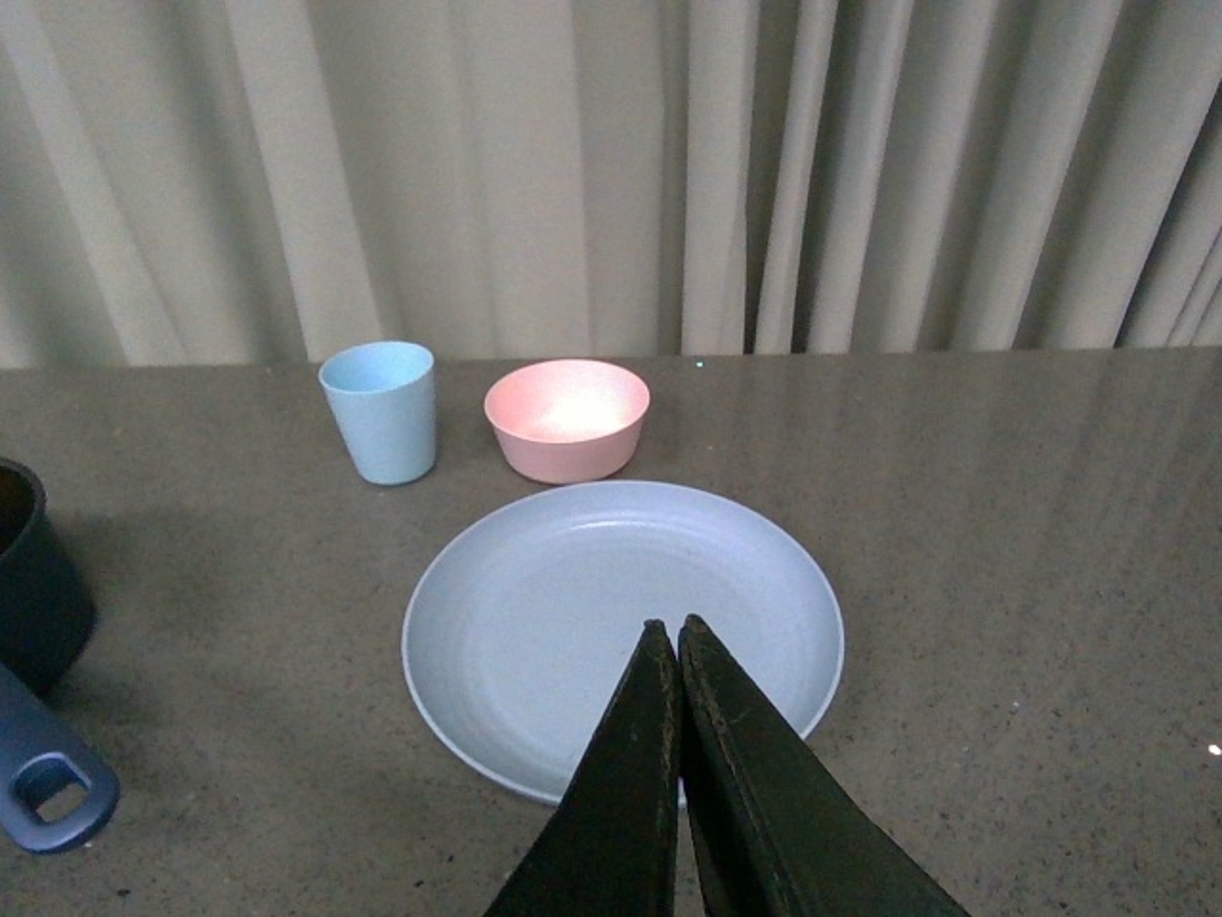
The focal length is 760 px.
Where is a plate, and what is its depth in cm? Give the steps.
Position in the image: (527, 612)
Edges: (410, 685), (821, 575)
Size in the image = √((821 − 410)² + (685 − 575)²) = 425 px
Actual size ≈ 21.7 cm
Depth = focal length × actual size / size in the image = 760 × 21.7 / 425 = 38.8 cm
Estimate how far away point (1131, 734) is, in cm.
35.6
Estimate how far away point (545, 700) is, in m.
0.372
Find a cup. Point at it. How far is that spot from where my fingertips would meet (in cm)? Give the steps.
Where the fingertips would meet: pixel (671, 638), depth ≈ 10.0 cm
Cup: pixel (375, 425), depth ≈ 49.7 cm
Forward = object depth − fingertip depth = 49.7 − 10.0 = 39.7 cm
Right of the fingertips ≈ -16.2 cm
Down from the fingertips ≈ -5.0 cm
Straight-line distance = √(forward² + right² + down²) = √(39.7² + (-16.2)² + (-5.0)²) = 43.2 cm
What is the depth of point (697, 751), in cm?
8.3
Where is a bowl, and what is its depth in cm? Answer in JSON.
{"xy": [566, 419], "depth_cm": 58.6}
